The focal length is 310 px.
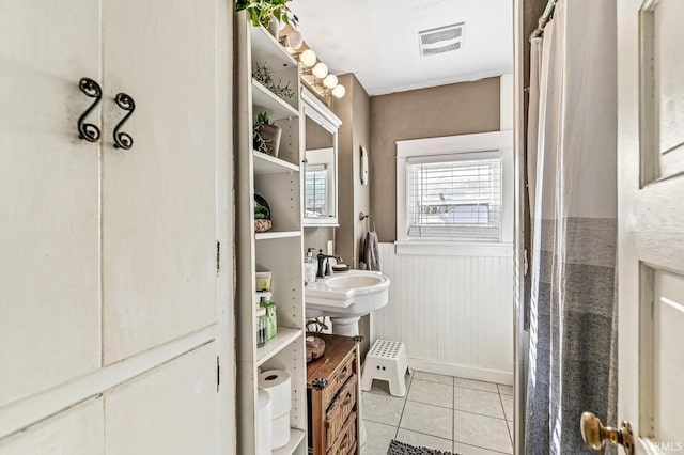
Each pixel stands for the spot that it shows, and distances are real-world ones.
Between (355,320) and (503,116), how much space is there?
75.1 inches

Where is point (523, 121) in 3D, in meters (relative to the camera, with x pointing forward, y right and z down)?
(1.22, 0.72, -0.42)

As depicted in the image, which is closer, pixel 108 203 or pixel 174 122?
pixel 108 203

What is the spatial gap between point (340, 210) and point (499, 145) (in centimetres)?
133

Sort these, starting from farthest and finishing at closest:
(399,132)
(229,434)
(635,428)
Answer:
(399,132), (229,434), (635,428)

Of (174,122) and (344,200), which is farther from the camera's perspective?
(344,200)

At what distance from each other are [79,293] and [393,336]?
2.48 m

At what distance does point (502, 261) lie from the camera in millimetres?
2332

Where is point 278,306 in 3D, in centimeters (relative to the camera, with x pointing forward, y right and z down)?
(118, -25, 30)

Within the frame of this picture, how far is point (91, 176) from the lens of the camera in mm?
464

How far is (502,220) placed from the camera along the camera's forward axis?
237 centimetres

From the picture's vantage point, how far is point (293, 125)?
1172 mm

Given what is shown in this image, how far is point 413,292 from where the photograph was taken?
8.44 feet

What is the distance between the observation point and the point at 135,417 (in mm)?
532

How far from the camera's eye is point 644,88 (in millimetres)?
486

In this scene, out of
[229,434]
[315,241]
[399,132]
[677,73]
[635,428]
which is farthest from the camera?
[399,132]

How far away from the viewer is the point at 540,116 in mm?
1034

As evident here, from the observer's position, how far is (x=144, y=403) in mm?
551

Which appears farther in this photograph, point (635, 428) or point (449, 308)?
point (449, 308)

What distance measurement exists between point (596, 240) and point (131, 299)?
3.49 feet

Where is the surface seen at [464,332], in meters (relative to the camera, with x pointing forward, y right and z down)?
(2.44, 0.98, 0.84)

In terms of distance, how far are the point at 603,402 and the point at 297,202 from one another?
107 centimetres

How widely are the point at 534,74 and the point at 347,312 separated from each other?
131 cm
